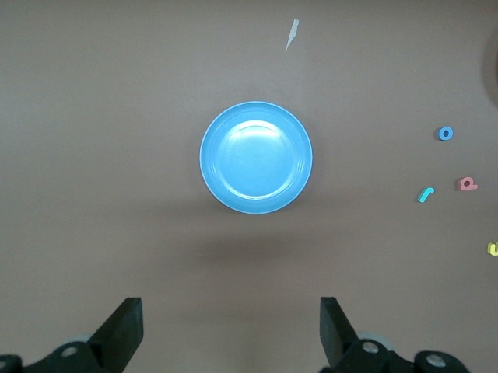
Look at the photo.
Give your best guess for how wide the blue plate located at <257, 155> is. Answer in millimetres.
196 mm
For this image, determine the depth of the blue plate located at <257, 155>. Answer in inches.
21.5 in
